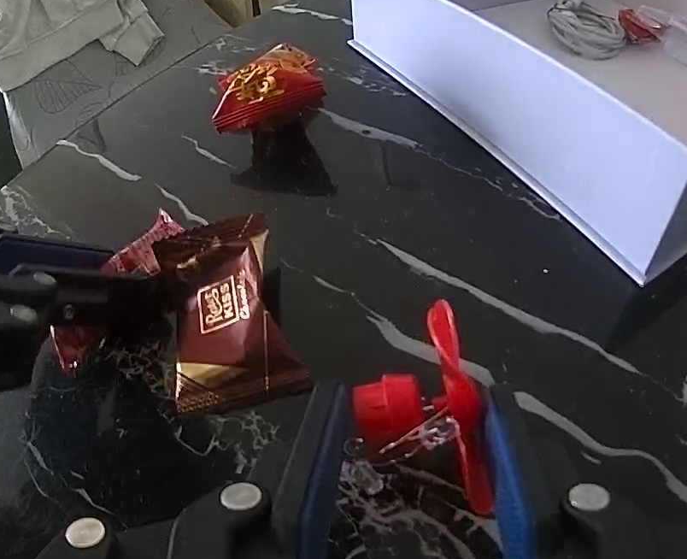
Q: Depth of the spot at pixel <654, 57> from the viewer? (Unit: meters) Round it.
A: 0.27 meters
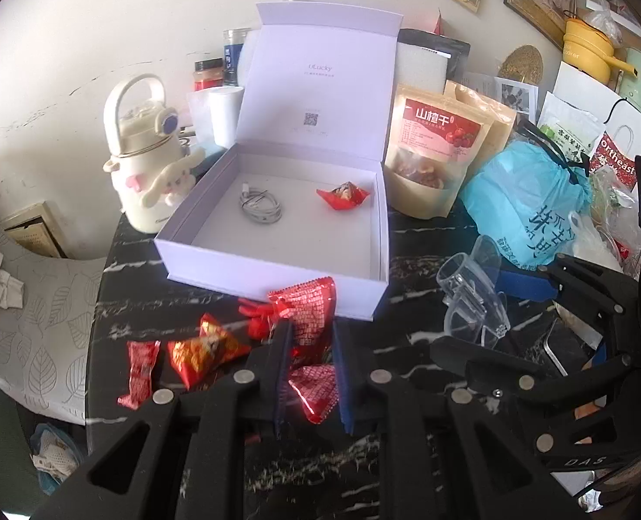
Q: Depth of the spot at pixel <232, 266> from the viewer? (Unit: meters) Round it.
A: 0.23 meters
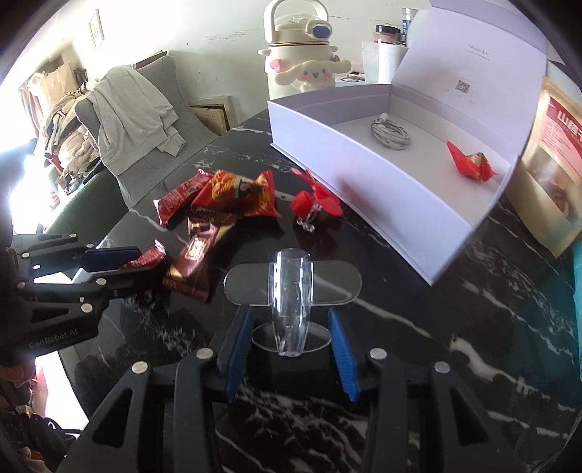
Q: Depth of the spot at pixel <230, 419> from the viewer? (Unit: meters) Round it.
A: 0.10 meters
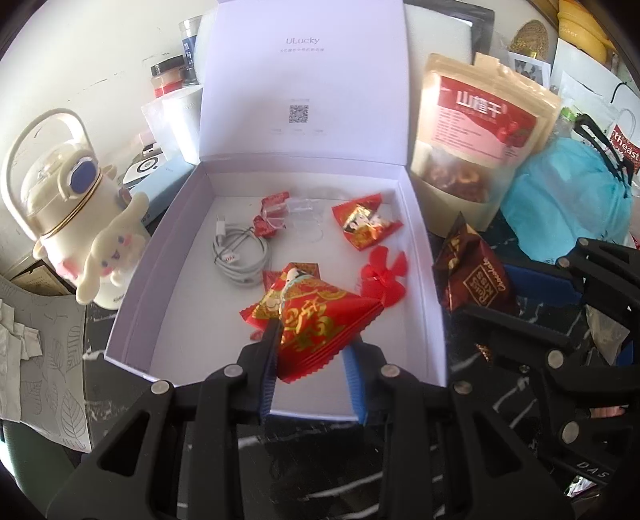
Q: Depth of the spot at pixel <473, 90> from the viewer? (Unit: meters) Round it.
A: 0.14 meters
